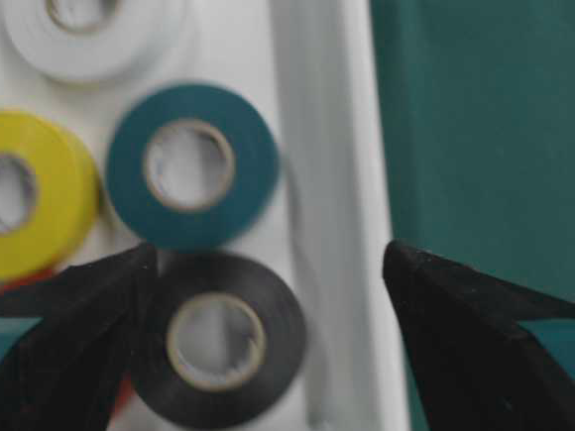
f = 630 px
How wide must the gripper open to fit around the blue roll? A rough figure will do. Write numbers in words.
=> Seven centimetres
